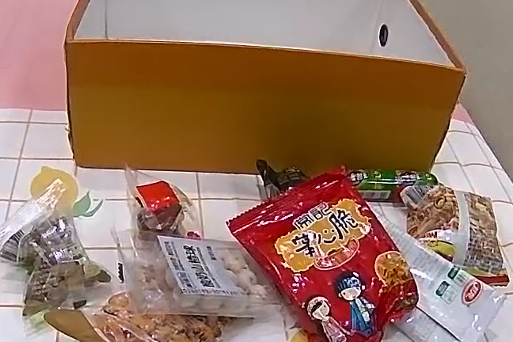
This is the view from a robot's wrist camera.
Compare the box seen at (202, 56) and the red bag seen at (321, 242). Which is longer in real life?
Answer: box
Looking at this image, is the red bag seen at (321, 242) placed to the right or the left of the box seen at (202, 56)?
Answer: right
Looking from the red bag seen at (321, 242) in the image, is the box seen at (202, 56) up or down?
Answer: up
